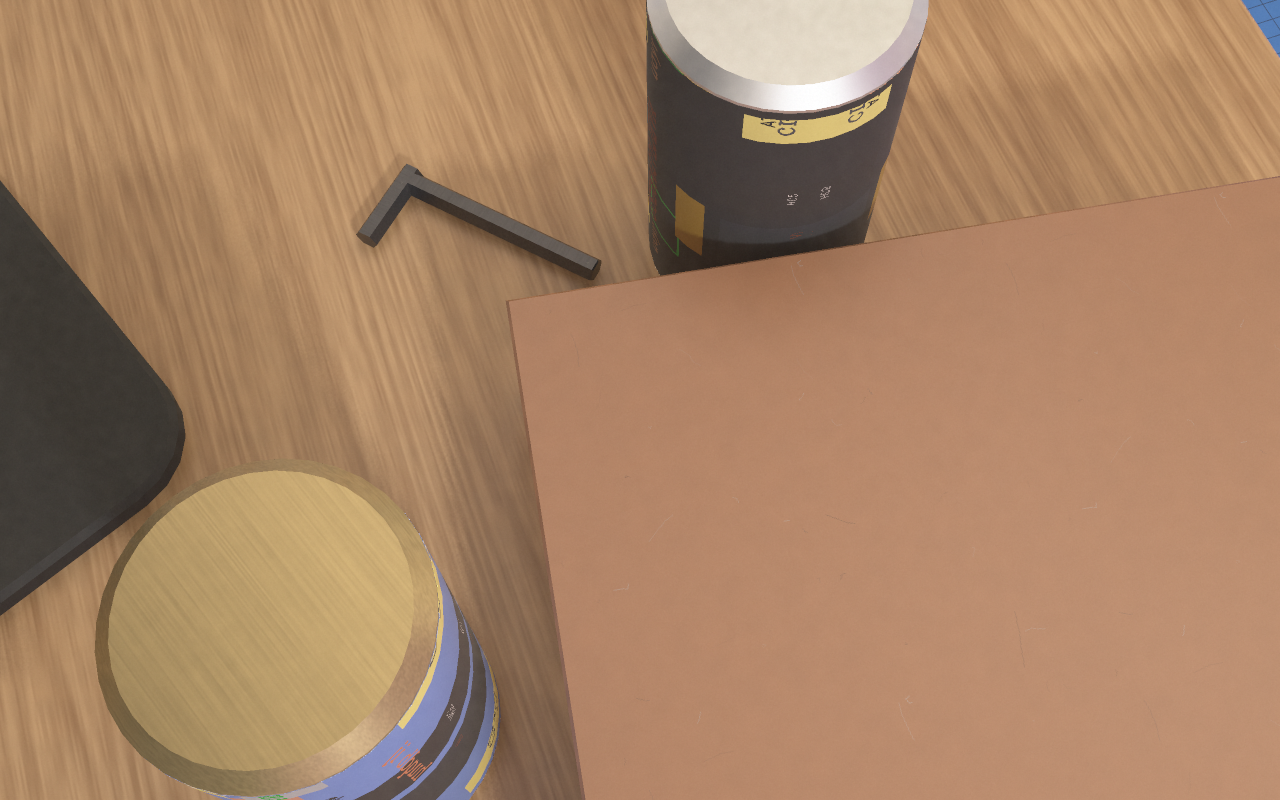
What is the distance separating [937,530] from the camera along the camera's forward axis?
1.065 feet

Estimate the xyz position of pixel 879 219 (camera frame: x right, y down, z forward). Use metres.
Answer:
(0.076, -0.057, 0.430)

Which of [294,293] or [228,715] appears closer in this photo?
[228,715]

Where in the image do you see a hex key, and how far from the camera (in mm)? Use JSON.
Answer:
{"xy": [474, 216], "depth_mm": 425}

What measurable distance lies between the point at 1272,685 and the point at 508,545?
200 mm

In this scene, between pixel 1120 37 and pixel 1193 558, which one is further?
pixel 1120 37

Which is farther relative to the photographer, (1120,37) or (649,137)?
(1120,37)

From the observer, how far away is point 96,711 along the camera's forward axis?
374 millimetres

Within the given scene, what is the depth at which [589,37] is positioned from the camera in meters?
0.459

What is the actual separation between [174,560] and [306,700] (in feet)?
0.128

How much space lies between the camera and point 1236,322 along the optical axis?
1.131ft

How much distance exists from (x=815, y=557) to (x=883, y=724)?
41 millimetres

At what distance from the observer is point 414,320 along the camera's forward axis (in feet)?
1.373

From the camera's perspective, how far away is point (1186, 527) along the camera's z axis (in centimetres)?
32.4

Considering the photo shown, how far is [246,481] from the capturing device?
10.61 inches

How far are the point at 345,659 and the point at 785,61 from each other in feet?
0.528

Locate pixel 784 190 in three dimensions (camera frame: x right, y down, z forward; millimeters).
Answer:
(36, -52, 337)

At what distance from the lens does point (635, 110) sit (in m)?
0.447
